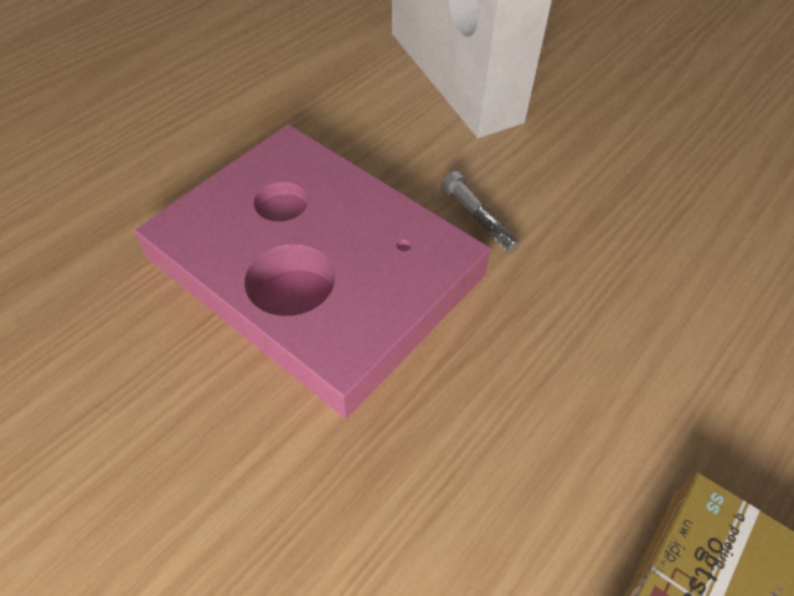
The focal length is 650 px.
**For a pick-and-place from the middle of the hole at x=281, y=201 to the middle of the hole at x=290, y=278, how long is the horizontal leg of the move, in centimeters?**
4.6 cm.

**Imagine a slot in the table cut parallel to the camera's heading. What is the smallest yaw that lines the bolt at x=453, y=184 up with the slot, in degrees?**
34 deg.

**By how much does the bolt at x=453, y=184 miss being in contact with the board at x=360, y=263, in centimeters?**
1.4 cm.

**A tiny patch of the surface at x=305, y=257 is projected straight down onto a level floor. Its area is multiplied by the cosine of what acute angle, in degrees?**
90 deg.

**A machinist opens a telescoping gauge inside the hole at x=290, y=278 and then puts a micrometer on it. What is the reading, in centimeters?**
3.9 cm.

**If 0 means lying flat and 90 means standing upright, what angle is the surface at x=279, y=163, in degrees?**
0 deg.

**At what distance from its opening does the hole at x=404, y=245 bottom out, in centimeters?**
0.3 cm.

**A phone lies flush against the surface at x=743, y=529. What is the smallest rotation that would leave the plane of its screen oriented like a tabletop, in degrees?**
0 deg.

